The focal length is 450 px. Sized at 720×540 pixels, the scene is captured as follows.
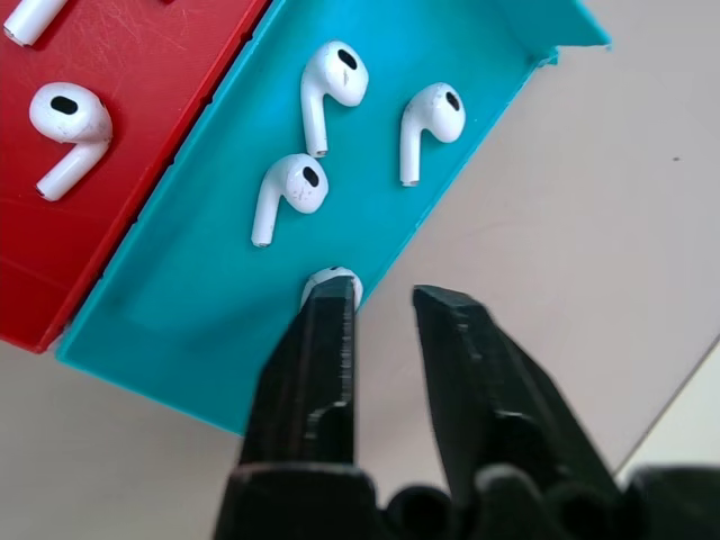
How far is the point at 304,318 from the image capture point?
79 mm

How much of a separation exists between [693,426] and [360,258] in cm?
20.3

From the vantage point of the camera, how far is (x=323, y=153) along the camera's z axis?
132 millimetres

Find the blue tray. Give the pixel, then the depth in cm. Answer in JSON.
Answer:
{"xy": [204, 304], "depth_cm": 14.2}

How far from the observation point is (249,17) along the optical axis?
0.113 m

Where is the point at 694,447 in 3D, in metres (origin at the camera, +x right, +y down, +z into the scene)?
(0.176, 0.092, 0.227)

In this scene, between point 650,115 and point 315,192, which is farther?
point 650,115

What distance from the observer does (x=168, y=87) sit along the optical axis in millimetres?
119

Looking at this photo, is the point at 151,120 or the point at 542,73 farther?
the point at 542,73

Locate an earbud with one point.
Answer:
[333, 272]

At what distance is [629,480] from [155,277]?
0.128 metres

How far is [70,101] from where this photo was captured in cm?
10.9

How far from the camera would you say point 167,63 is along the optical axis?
0.117 metres

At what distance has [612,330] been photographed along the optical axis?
0.190m

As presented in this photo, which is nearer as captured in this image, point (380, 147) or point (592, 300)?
point (380, 147)

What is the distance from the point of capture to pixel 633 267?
0.182 metres

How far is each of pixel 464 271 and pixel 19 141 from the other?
0.141 metres

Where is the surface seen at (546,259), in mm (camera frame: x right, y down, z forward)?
(73, -4, 170)

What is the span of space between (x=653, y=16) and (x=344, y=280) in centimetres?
14.5
